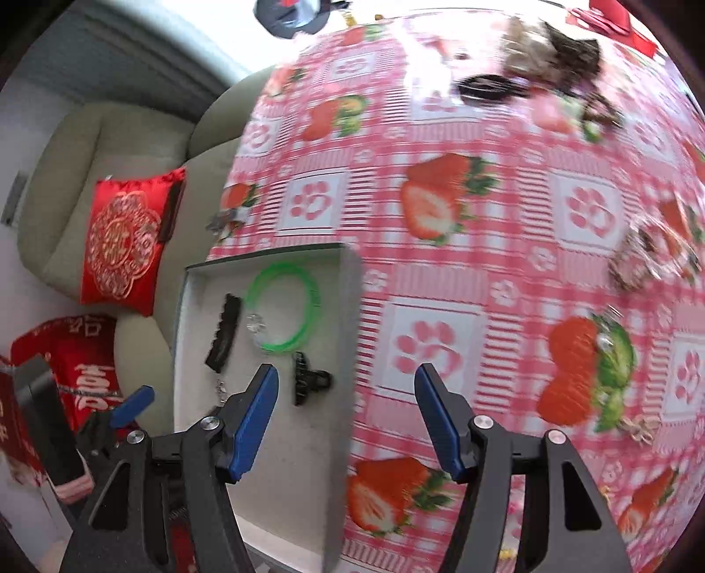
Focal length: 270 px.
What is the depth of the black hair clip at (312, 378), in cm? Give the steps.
Physical size: about 3.0 cm
Opposite edges: (294, 378), (332, 378)
Size in pixels = 332 - 294 = 38 px
Depth = focal length * physical size / size in pixels = 270 * 3.0 / 38 = 21.3 cm
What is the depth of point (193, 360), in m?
0.279
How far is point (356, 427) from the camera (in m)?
0.193
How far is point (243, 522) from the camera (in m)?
0.211
